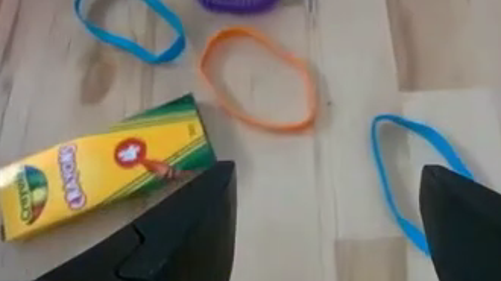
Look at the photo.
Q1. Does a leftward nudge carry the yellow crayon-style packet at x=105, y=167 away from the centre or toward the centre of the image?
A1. away from the centre

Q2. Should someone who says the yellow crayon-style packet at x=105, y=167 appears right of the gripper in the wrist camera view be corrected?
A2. yes

